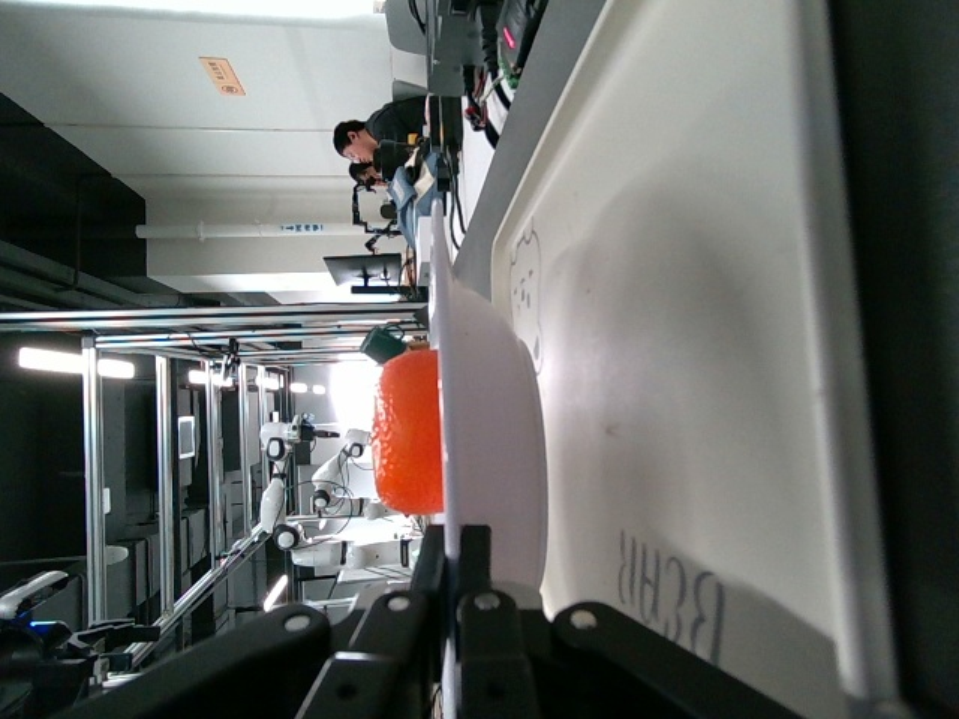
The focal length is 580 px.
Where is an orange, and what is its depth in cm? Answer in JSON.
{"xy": [409, 432], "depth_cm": 18.9}
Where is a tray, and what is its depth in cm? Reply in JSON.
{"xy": [690, 328], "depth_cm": 15.8}
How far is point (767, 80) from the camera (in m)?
0.12
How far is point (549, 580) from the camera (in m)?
0.34
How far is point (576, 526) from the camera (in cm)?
28.3
